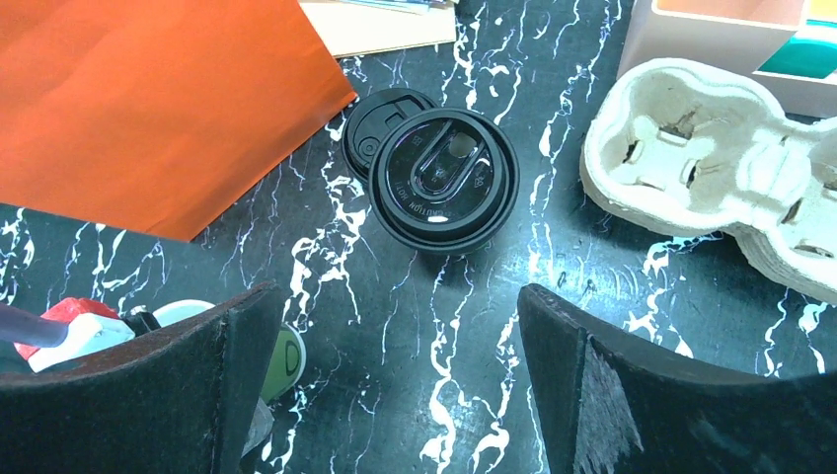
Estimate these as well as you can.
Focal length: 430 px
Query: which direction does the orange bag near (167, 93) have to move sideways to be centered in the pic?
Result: Right.
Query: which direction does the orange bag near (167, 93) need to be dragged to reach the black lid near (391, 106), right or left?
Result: Right.
